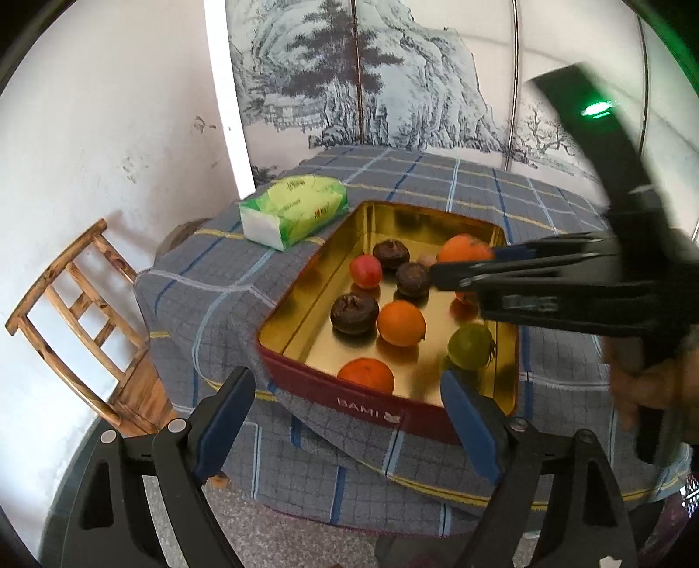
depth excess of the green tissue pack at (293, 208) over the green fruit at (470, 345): 133 millimetres
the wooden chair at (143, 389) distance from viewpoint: 512 millimetres
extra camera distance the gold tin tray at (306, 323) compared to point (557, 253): 109 millimetres
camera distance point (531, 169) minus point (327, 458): 462 millimetres
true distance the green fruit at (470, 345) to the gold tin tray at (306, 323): 142 millimetres
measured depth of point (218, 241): 365 millimetres
